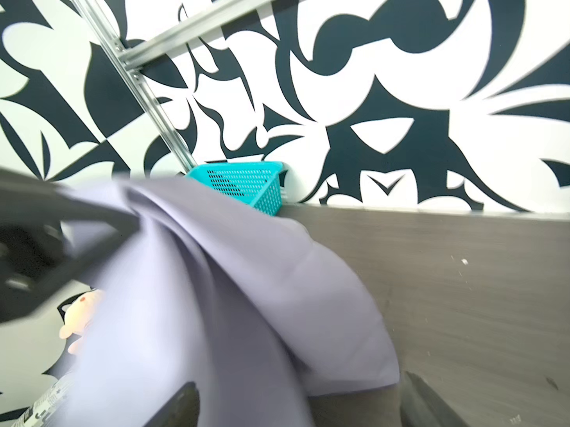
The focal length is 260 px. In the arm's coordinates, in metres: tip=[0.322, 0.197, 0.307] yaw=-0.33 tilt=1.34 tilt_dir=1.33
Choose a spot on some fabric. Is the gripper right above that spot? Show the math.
Fabric: pixel (218, 254)
Spot straight below the gripper: below the image
Offset right in the image ~ -0.056 m
Offset up in the image ~ 0.083 m
Image right, in the arm's axes = (cos(yaw), sin(yaw)) = (cos(-0.33), sin(-0.33)) = (0.946, -0.324)
Image up, in the arm's axes = (-sin(yaw), cos(yaw)) = (0.324, 0.946)
Move = offset right * image right + offset up * image up = -0.056 * (0.946, -0.324) + 0.083 * (0.324, 0.946) = (-0.026, 0.097) m
Target = tip + move = (0.322, 0.197) + (-0.026, 0.097) = (0.296, 0.294) m
Length of the move = sqrt((-0.026)**2 + 0.097**2) = 0.100 m
Lined up (within 0.02 m)? 0.100 >= 0.02, so no
